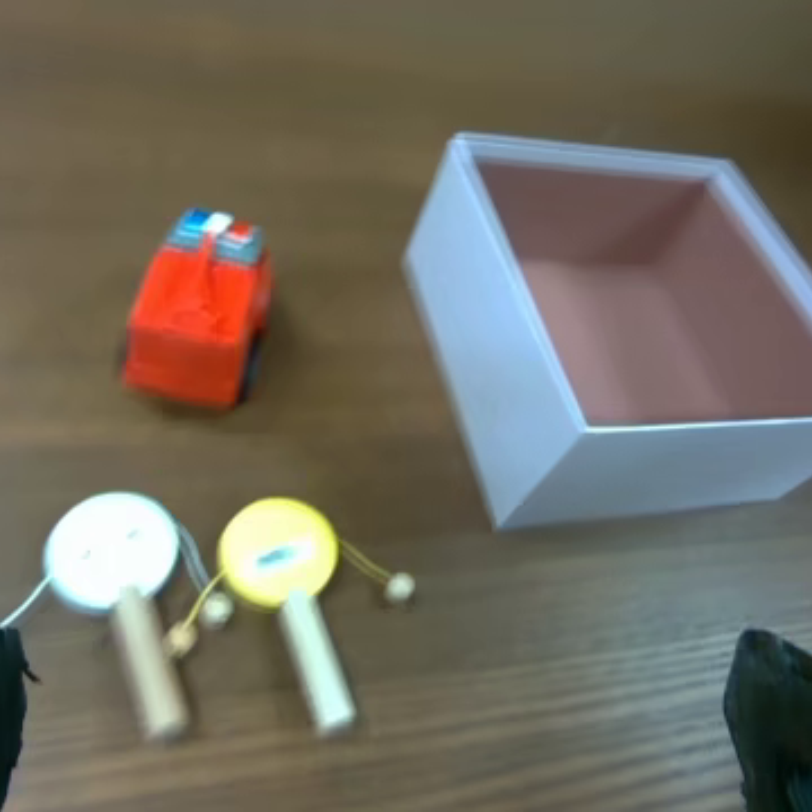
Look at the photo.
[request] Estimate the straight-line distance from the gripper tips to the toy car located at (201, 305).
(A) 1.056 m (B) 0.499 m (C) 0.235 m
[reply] C
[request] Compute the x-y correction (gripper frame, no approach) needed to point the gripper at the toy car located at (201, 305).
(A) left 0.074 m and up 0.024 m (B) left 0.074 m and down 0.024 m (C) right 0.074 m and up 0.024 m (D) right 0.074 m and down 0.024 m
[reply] B
